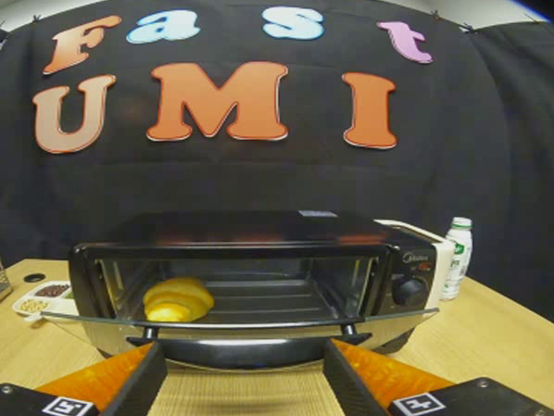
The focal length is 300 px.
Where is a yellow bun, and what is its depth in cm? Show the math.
Position in the image: (178, 299)
Edges: (143, 300), (214, 300)
Span in pixels = 214 − 143 = 71 px
True span ≈ 7.8 cm
Depth = focal length × true span / span in pixels = 300 × 7.8 / 71 = 33.0 cm
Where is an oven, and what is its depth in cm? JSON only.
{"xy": [256, 277], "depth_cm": 46.8}
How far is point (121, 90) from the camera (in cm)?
75.8
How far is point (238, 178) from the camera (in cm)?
84.6
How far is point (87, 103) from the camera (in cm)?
77.1
